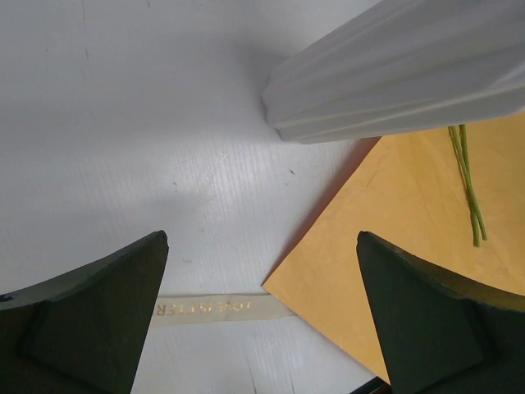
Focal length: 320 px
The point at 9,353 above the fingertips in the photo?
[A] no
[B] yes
A
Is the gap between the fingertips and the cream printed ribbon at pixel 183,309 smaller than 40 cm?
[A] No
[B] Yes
B
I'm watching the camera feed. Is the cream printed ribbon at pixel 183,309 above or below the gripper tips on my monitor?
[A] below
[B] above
A
